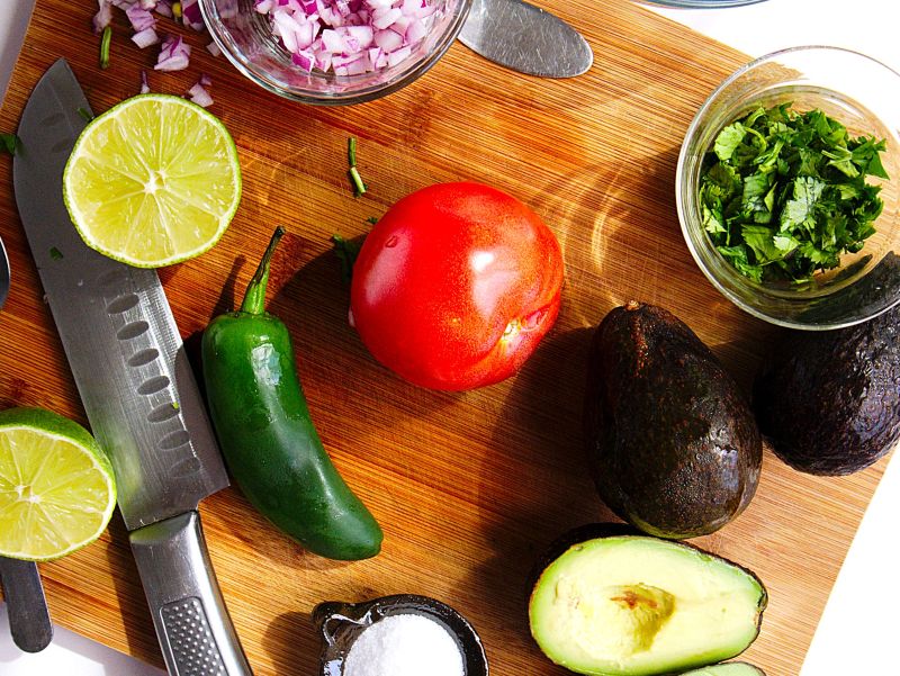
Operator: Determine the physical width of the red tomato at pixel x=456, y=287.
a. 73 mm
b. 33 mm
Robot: a. 73 mm
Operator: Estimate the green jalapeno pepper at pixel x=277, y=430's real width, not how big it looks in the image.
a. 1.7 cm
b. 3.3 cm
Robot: b. 3.3 cm
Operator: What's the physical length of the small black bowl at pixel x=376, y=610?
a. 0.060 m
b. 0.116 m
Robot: a. 0.060 m
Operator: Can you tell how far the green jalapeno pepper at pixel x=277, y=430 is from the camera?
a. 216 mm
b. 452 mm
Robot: b. 452 mm
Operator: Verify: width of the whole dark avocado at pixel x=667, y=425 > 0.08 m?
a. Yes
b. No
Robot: b. No
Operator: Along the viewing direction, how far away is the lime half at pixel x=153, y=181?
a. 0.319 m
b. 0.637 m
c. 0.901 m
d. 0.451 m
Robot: d. 0.451 m
